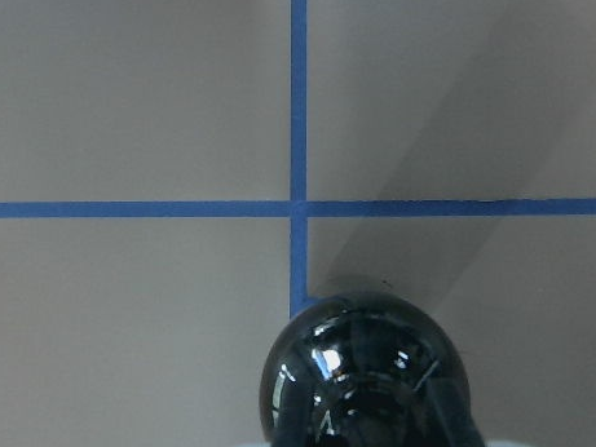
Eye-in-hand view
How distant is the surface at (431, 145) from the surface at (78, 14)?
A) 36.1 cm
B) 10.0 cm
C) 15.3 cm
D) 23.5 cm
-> D)
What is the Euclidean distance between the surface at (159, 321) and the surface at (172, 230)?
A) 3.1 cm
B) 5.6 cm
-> B)
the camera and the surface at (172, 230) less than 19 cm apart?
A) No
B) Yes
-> A)
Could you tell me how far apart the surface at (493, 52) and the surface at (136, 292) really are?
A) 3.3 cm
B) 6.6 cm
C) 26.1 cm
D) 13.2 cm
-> C)
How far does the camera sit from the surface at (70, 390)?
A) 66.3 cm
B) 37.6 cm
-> B)
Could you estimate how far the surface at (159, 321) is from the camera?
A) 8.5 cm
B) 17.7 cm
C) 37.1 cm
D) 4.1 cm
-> C)
